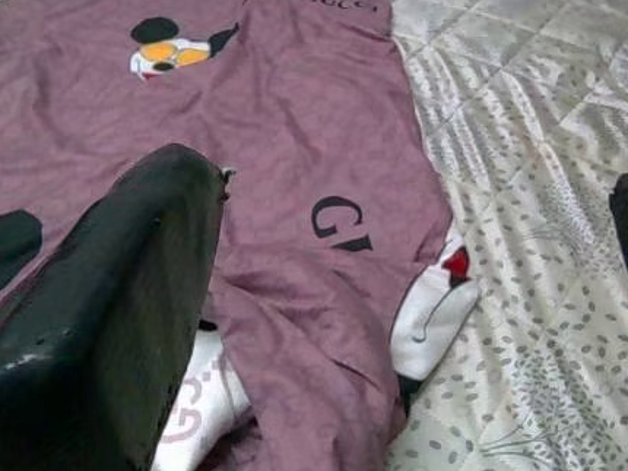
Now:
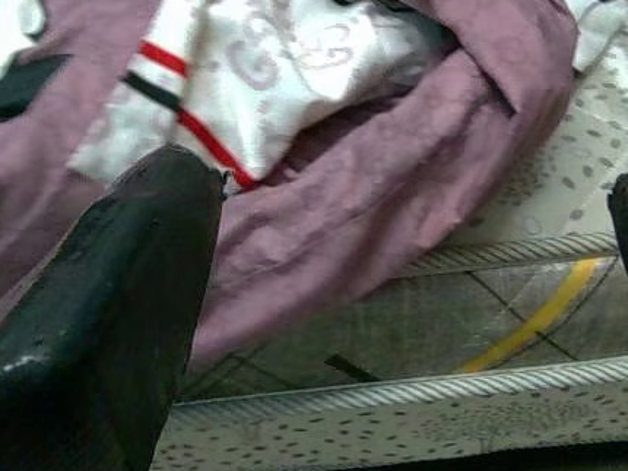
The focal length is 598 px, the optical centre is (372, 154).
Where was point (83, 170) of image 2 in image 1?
out of view
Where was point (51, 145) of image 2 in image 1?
out of view
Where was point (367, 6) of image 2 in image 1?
[224, 345]
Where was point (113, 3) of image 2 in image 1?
hidden
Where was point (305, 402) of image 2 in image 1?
out of view
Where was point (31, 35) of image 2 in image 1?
out of view
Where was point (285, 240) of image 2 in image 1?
out of view
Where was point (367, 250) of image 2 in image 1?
out of view
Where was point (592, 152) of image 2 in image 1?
out of view
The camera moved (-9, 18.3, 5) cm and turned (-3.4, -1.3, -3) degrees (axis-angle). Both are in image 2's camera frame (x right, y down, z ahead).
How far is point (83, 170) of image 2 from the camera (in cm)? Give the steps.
Same point in image 1: out of view, so can't triangulate
Estimated depth ~ 23.2 cm
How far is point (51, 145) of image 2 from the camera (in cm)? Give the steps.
Same point in image 1: out of view, so can't triangulate
Estimated depth ~ 22.8 cm
